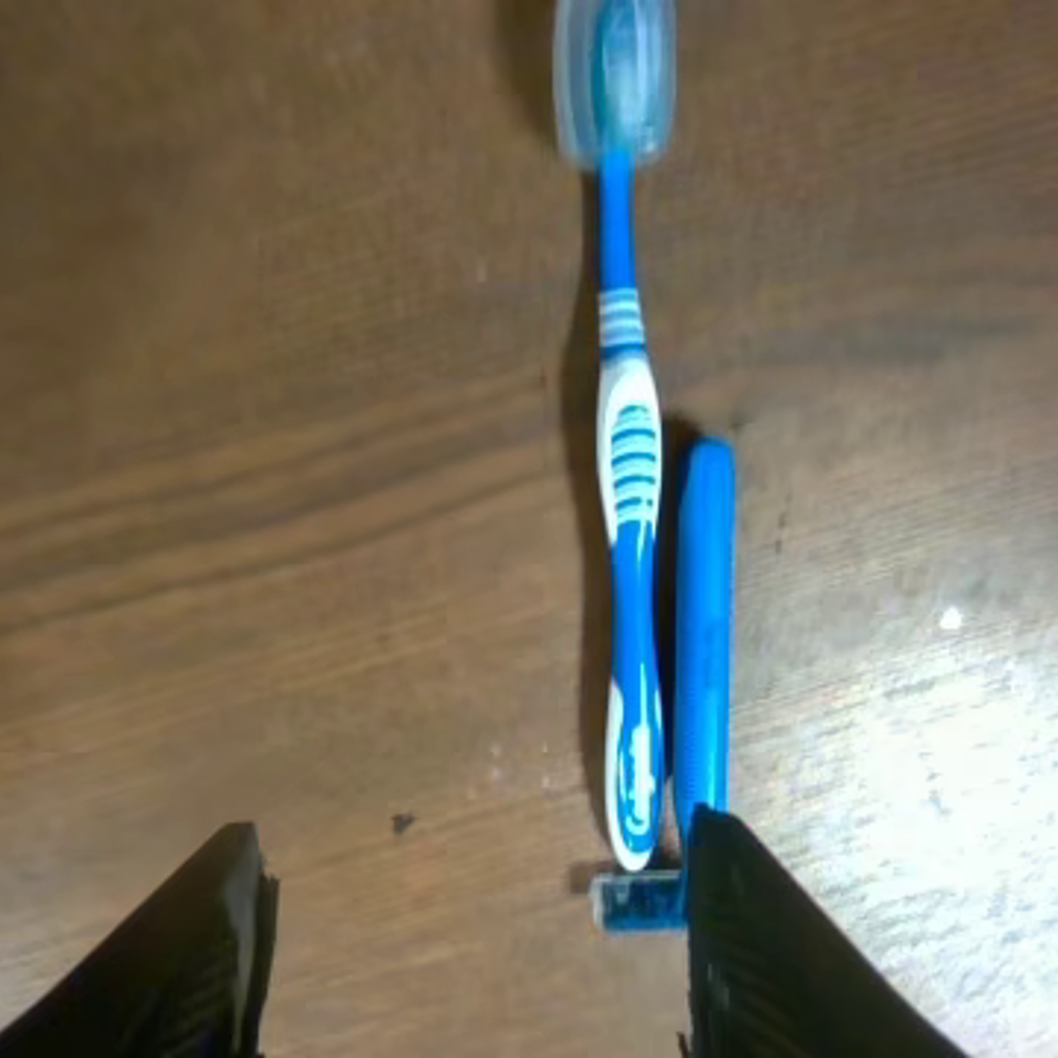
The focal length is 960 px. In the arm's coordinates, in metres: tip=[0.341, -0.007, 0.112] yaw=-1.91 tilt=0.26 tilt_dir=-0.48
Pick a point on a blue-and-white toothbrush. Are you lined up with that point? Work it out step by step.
Blue-and-white toothbrush: at (612, 48)
Going straight down, the gripper lands at: (421, 588)
Offset right in the image ≈ 0.038 m
Offset up in the image ≈ 0.112 m
Image right, in the arm's axes = (cos(yaw), sin(yaw)) = (cos(-1.91), sin(-1.91)) = (-0.333, -0.943)
Image up, in the arm's axes = (-sin(yaw), cos(yaw)) = (0.943, -0.333)
Move = offset right × image right + offset up × image up = 0.038 × (-0.333, -0.943) + 0.112 × (0.943, -0.333) = (0.093, -0.073) m
Target = tip + move = (0.341, -0.007) + (0.093, -0.073) = (0.434, -0.080) m
Distance to move = √(0.093² + (-0.073)²) = 0.118 m
Lined up (within 0.02 m)? 0.118 ≥ 0.02, so no
